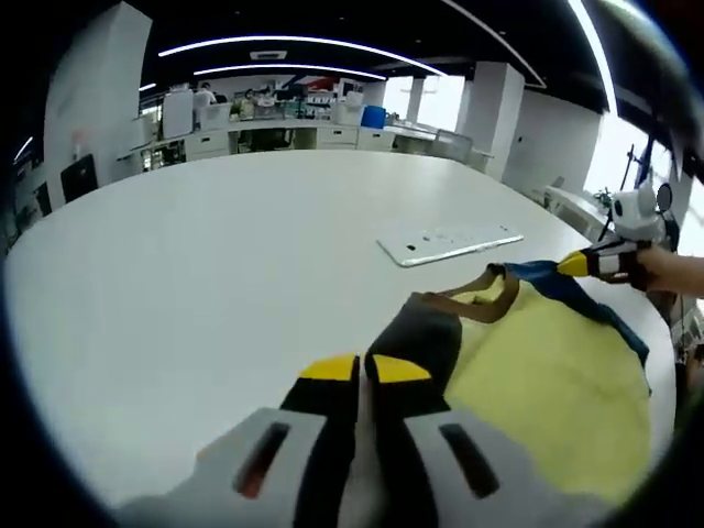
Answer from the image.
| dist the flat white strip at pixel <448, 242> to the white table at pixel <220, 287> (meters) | 0.271 |
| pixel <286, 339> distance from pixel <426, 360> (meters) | 0.094 |
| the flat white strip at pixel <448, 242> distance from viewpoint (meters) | 0.294 |
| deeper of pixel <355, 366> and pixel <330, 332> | pixel <330, 332> |
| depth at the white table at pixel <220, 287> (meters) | 0.176 |
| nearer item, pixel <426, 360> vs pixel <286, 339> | pixel <426, 360> |
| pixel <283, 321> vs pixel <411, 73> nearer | pixel <283, 321> |
